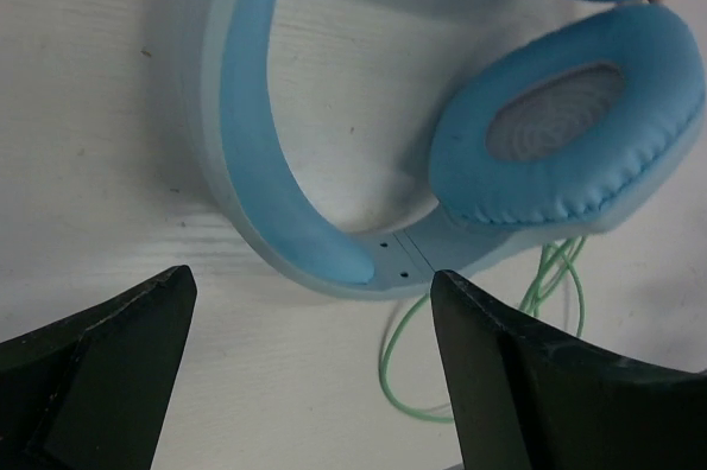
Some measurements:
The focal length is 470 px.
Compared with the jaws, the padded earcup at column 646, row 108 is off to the right.
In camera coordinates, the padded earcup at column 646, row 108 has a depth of 0.170 m.
